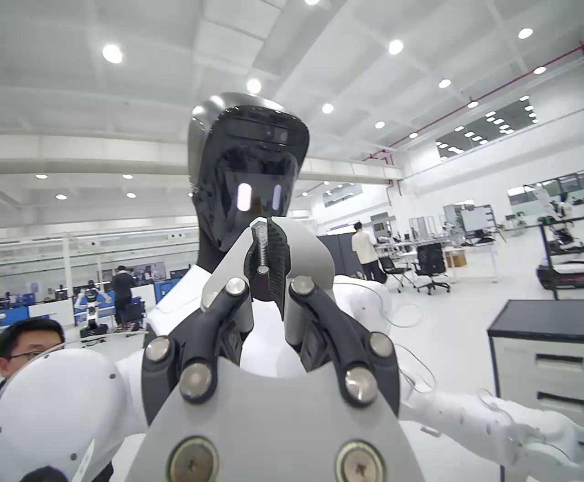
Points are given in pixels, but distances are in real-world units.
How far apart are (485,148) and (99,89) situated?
8.56m

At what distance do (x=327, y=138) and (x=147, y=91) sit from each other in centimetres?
405.1

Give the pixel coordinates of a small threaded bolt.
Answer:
(260,248)

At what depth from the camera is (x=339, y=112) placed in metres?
4.70

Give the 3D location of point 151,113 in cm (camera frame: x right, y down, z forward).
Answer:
(-222.1, -212.8, 382.7)

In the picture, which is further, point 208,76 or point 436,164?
point 436,164

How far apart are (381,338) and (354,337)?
1.0cm

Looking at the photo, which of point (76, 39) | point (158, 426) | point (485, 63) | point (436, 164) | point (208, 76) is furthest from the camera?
point (436, 164)

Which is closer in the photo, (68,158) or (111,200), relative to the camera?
(68,158)

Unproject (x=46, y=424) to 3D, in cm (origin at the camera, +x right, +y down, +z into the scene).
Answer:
(-21.3, 17.8, 18.0)

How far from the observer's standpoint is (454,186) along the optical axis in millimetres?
6095

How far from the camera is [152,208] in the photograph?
6.05m

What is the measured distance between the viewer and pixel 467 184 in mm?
5784

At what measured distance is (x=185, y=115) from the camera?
4008 mm

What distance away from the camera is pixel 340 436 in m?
0.05

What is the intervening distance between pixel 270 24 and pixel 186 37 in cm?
113.8

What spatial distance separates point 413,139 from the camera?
635.1cm

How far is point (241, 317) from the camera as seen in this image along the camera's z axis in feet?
0.28
